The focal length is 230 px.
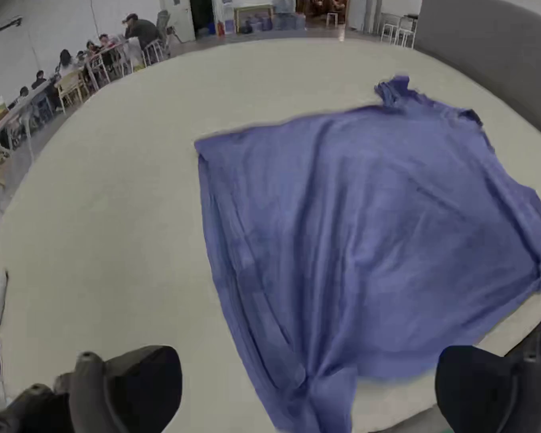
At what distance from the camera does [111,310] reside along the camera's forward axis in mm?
275

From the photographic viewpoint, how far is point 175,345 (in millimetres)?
241

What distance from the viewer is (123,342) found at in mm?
245

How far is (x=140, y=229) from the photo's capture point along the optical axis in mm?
365

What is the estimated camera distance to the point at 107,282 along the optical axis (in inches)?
12.04
